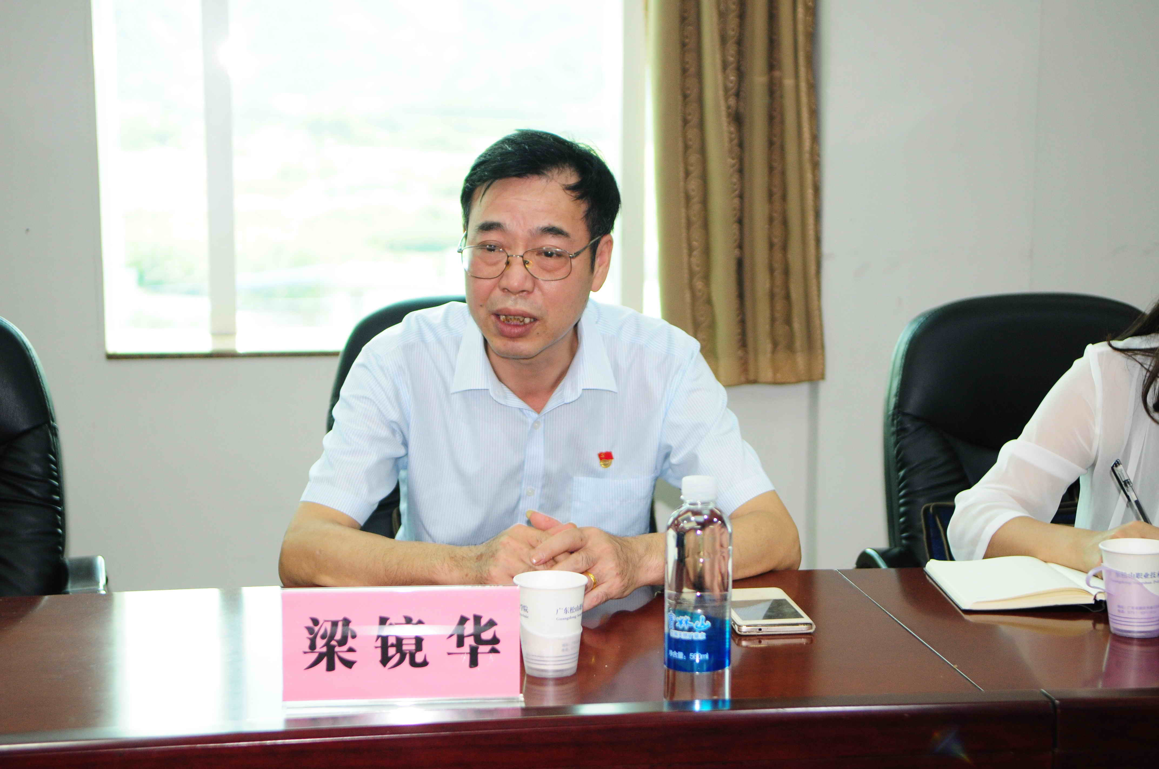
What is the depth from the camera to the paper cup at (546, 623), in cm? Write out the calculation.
Edge pixels: (550, 570), (550, 677)
Real size across the view ≈ 10.6 cm
Size in the image = 677 − 570 = 107 px
Focal length ≈ 2150 px
Distance = focal length × real size ÷ size in the image = 2150 × 10.6 ÷ 107 = 213.0 cm
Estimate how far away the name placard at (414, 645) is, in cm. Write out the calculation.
Edge pixels: (282, 648), (520, 644)
Real size across the view ≈ 22.4 cm
Size in the image = √((520 − 282)² + (648 − 644)²) = 238 px
Distance = focal length × real size ÷ size in the image = 2150 × 22.4 ÷ 238 = 202.4 cm
